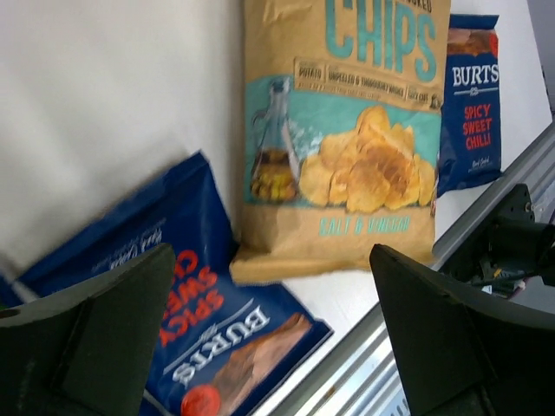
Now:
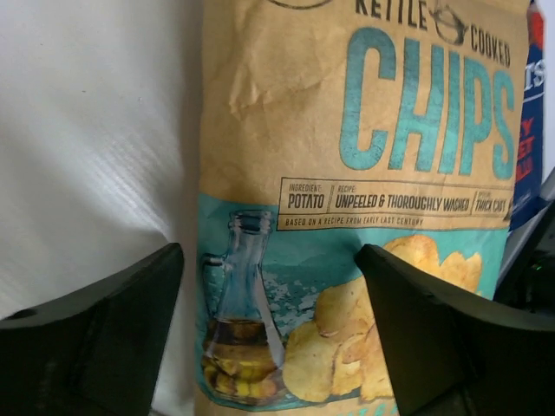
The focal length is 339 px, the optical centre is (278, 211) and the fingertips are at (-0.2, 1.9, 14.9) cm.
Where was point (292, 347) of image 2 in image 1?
[305, 168]
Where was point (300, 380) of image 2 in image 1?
[310, 189]
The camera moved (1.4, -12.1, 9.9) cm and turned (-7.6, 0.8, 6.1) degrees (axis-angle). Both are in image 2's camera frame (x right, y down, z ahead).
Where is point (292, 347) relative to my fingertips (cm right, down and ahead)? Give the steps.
In image 1: (305, 168)
Lens distortion: small
Without the rotation = (305, 168) rotated by (7.6, -0.8, -6.1) degrees = (294, 119)
Parallax in y = 119 - 347 = -228 px
Pixels from centre = 119 - 211 = -92 px
Depth = (focal length * move down - pixels from centre * move ahead) / parallax = (339 * (-12.1) - (-92) * 9.9) / (-228) = (-4101.9 - (-910.8)) / (-228) = -3191.1 / (-228) = 14.0 cm
Right of the camera = (x - centre x) * depth / focal length = (292 - 278) * 14.0 / 339 = 0.6 cm
Down from the camera = (y - centre y) * depth / focal length = (347 - 211) * 14.0 / 339 = 5.6 cm
From the fingertips = (right, down, depth) - fingertips = (0.6, 5.6, 14.0) - (-0.2, 1.9, 14.9) = (0.8, 3.7, -0.9) cm
Between the fingers? maybe
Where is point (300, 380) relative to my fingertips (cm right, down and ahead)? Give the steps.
In image 1: (310, 189)
Lens distortion: small
Without the rotation = (310, 189) rotated by (7.6, -0.8, -6.1) degrees = (301, 140)
Parallax in y = 140 - 380 = -240 px
Pixels from centre = 140 - 211 = -71 px
Depth = (focal length * move down - pixels from centre * move ahead) / parallax = (339 * (-12.1) - (-71) * 9.9) / (-240) = (-4101.9 - (-702.9)) / (-240) = -3399 / (-240) = 14.2 cm
Right of the camera = (x - centre x) * depth / focal length = (300 - 278) * 14.2 / 339 = 0.9 cm
Down from the camera = (y - centre y) * depth / focal length = (380 - 211) * 14.2 / 339 = 7.1 cm
From the fingertips = (right, down, depth) - fingertips = (0.9, 7.1, 14.2) - (-0.2, 1.9, 14.9) = (1.1, 5.2, -0.7) cm
Between the fingers? no
